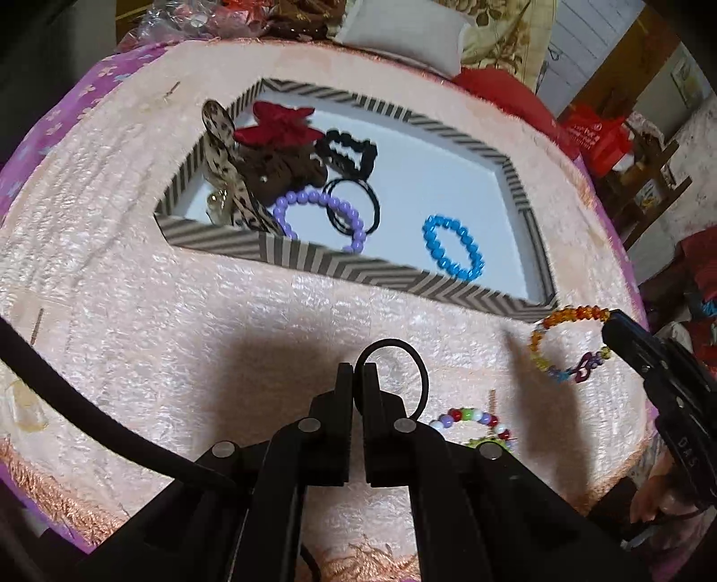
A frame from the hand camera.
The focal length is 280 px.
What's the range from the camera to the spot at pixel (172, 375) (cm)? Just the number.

13.6

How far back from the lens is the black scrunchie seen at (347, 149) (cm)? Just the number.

24.9

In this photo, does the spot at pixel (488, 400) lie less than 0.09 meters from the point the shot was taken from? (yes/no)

No

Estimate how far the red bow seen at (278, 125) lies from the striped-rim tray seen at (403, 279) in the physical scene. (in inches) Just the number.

7.2

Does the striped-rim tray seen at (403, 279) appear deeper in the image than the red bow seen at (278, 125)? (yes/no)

No

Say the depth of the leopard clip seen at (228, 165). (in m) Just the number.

0.175

